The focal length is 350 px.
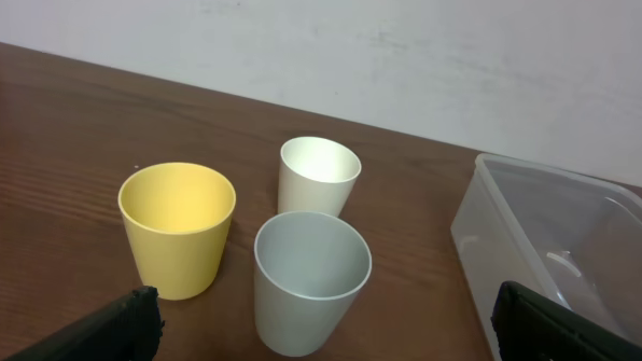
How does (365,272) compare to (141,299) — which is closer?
(141,299)

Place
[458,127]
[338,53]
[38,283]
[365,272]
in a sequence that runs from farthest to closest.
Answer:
[458,127], [338,53], [38,283], [365,272]

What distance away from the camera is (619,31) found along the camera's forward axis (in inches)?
19.85

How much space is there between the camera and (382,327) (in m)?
0.287

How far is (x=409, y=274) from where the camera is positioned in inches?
13.52

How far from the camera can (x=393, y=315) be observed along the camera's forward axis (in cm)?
30.0

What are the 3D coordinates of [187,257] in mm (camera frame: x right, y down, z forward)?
(-88, 50, 230)

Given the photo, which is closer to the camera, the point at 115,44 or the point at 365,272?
the point at 365,272

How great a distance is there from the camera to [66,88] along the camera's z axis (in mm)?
483

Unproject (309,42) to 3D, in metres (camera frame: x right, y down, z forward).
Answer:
(-0.017, -0.211, 0.532)

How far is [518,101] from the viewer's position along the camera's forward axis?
56.9 cm

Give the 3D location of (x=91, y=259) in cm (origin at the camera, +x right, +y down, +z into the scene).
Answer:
(-18.4, 6.3, 27.8)

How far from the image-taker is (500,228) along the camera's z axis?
0.281 m

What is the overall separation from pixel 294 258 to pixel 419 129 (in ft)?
1.351

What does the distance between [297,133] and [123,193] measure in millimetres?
322

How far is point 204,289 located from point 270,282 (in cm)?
10.1

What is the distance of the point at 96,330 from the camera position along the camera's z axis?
0.243 feet

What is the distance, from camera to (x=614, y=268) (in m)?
0.354

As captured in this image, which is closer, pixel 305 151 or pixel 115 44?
pixel 305 151

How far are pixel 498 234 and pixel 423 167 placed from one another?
255 millimetres

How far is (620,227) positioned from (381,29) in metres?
0.384

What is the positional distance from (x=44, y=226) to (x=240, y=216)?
16.5cm

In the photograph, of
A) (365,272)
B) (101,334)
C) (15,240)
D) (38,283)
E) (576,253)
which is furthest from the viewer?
(576,253)
